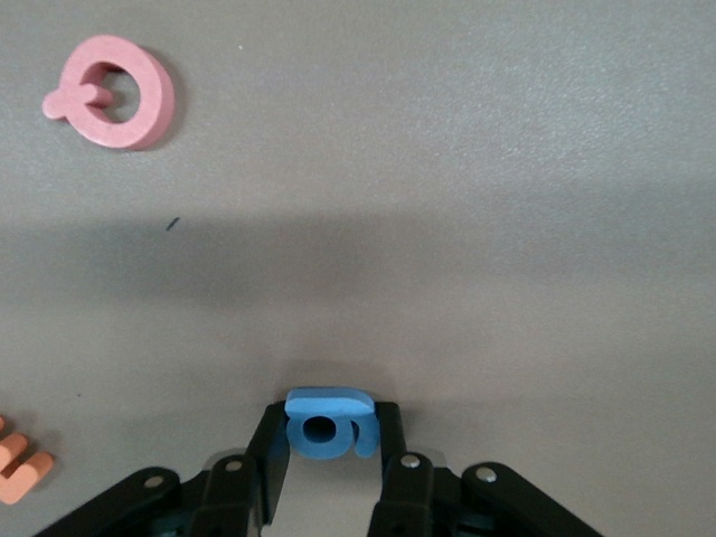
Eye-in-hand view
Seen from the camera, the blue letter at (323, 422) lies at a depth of 15.4 centimeters.
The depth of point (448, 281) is 14.5 centimeters.
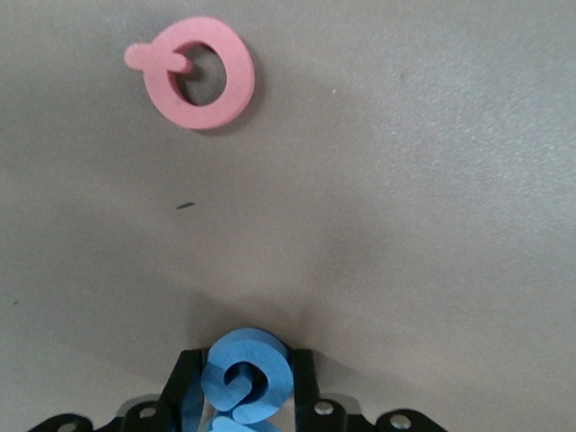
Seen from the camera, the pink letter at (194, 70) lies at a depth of 13.8 centimeters.
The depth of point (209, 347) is 15.8 centimeters.
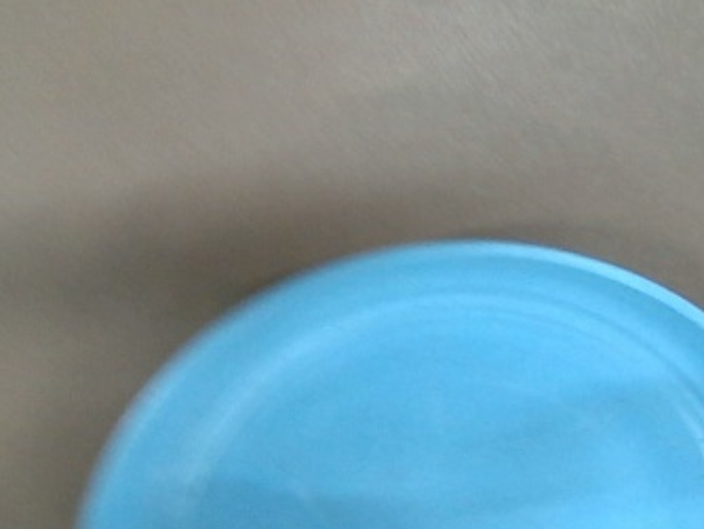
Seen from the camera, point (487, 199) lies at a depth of 20.9 centimeters.
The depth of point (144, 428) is 19.8 centimeters.
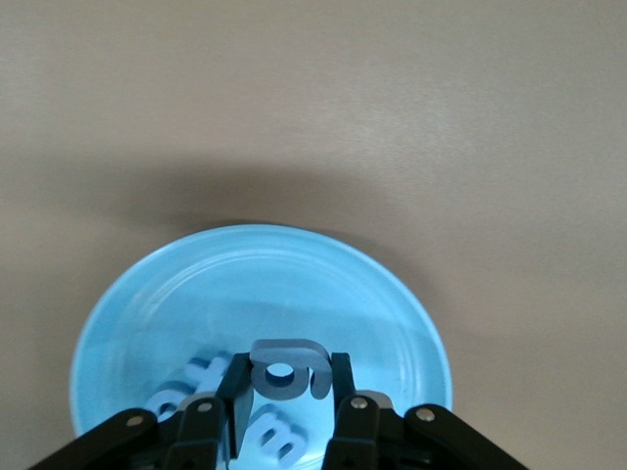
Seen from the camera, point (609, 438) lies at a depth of 22.7 centimeters.
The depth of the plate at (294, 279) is 20.3 centimeters.
